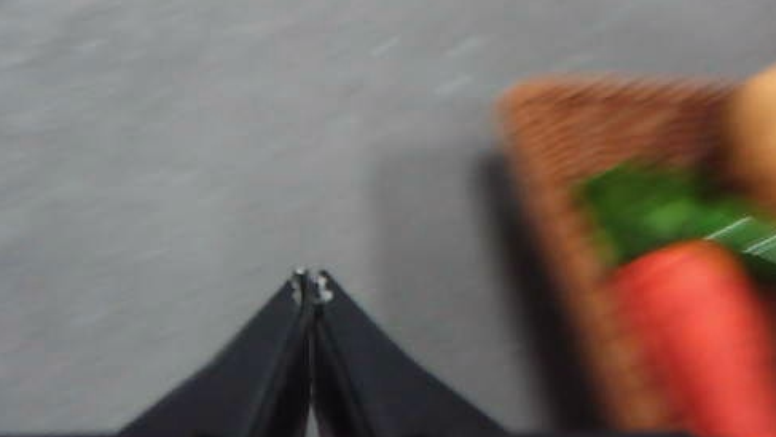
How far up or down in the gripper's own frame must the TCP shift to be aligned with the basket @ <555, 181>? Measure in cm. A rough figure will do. down 5
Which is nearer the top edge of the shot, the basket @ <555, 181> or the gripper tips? The basket @ <555, 181>
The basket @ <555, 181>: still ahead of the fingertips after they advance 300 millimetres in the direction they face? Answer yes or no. No
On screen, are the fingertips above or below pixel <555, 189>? Below
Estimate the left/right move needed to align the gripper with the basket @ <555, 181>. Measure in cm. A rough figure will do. right 10
